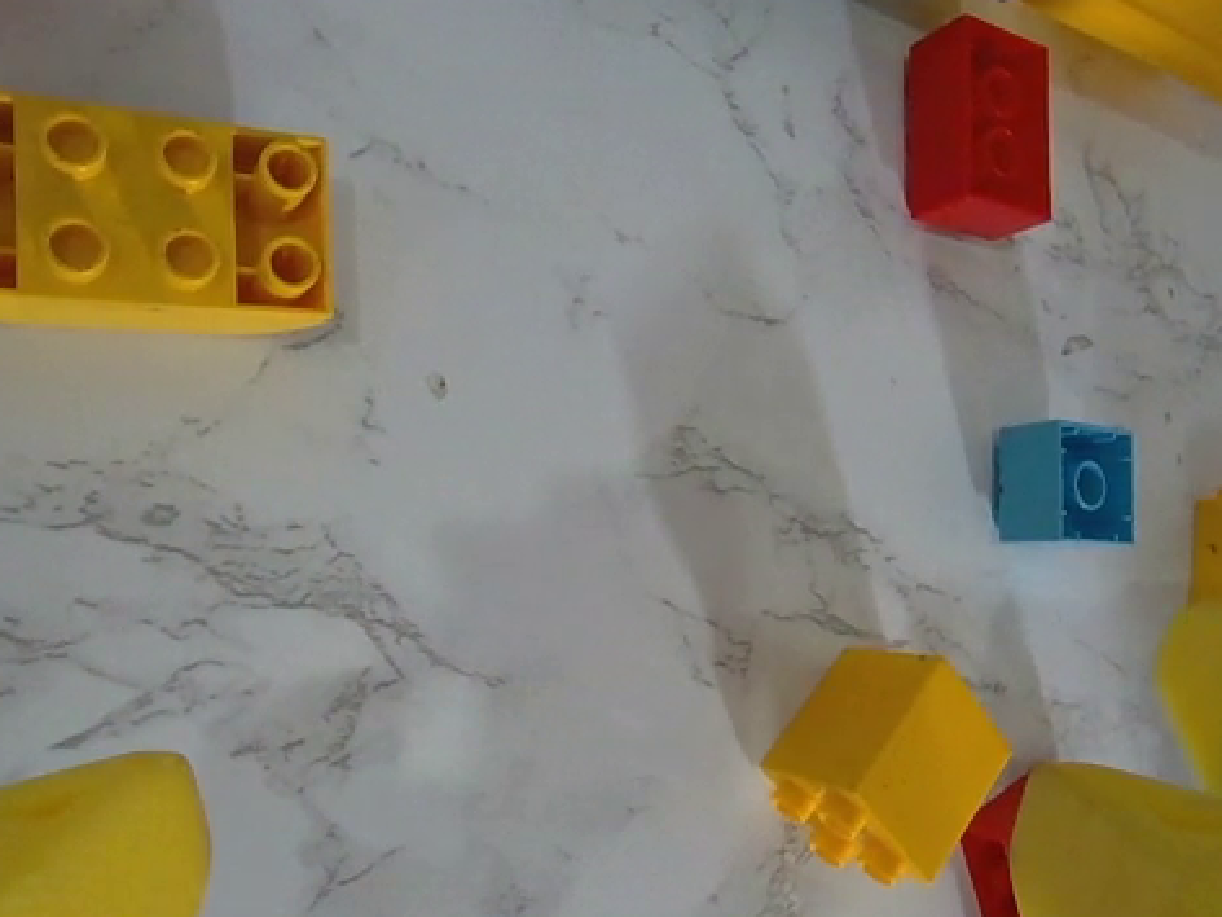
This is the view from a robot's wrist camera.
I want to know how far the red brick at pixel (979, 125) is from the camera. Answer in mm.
257mm

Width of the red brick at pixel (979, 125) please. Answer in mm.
37mm

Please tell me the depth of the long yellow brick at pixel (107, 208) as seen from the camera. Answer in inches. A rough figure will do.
6in

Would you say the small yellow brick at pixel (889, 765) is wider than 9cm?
no

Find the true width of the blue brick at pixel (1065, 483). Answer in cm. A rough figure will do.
4cm

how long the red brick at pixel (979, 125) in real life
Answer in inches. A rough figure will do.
2in

